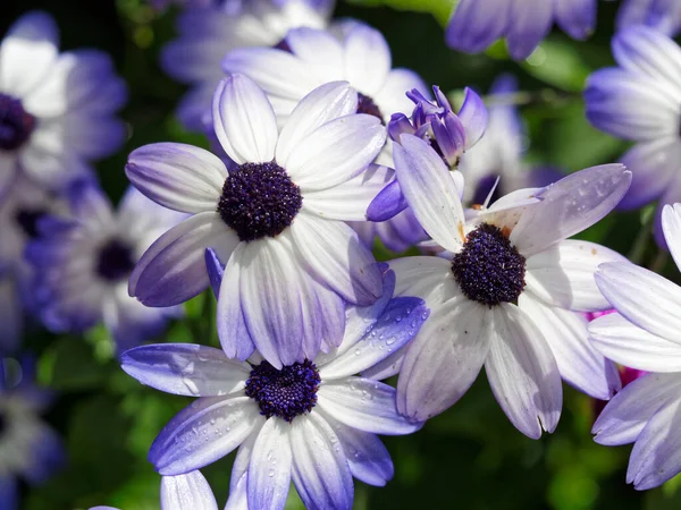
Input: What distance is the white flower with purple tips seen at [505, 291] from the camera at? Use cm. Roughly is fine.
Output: Somewhere near 21cm.
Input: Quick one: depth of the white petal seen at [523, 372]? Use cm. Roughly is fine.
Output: Looks like 21cm.
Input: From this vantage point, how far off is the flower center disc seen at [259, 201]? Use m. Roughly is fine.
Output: About 0.20m.
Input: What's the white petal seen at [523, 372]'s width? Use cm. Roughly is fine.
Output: Close to 1cm.
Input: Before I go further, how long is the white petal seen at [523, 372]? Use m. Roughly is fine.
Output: close to 0.02m
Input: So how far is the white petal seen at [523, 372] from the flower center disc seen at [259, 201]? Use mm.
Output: The distance is about 48mm.
